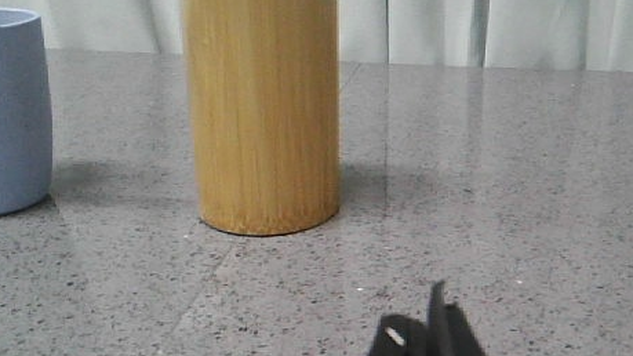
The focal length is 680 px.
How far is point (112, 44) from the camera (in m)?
0.791
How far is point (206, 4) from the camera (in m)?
0.324
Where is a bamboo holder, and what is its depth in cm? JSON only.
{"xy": [259, 31], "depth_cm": 32.5}
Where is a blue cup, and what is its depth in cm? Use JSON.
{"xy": [11, 95], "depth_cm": 36.0}
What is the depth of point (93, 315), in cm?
29.6
